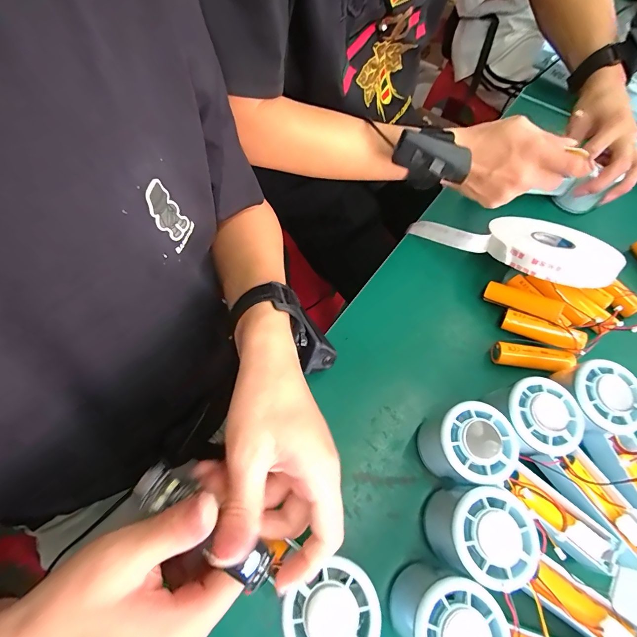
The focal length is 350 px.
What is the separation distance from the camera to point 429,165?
0.328 m

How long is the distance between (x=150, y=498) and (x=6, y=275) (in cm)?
14.2

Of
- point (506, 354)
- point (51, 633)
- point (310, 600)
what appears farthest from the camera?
point (506, 354)

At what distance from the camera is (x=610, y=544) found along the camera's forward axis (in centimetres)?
25.1

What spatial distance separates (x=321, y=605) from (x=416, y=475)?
0.126 metres

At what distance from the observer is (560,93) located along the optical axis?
0.543 meters

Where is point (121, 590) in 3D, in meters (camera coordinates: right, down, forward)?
(-0.095, 0.132, 0.168)

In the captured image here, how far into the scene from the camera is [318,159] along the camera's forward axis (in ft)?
1.218

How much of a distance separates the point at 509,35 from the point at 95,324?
1.306 m

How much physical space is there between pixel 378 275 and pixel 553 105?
1.437ft

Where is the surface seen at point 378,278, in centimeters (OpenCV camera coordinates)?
(7.2, -4.8, 41.5)

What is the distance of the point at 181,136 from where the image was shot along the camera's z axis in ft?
0.742

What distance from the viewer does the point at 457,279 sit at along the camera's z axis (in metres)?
0.400

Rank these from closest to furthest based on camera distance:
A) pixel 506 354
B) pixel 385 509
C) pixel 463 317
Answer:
1. pixel 385 509
2. pixel 506 354
3. pixel 463 317

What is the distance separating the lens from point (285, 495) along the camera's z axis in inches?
9.16

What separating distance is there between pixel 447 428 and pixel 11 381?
268mm

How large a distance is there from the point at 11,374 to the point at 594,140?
560mm

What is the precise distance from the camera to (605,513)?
25.7 centimetres

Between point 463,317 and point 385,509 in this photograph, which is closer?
point 385,509

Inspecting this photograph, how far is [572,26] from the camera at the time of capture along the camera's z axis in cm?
43.9

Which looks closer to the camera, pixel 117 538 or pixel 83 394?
pixel 117 538

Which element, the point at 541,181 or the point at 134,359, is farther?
the point at 541,181

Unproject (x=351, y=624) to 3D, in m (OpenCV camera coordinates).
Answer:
(0.019, 0.178, 0.201)
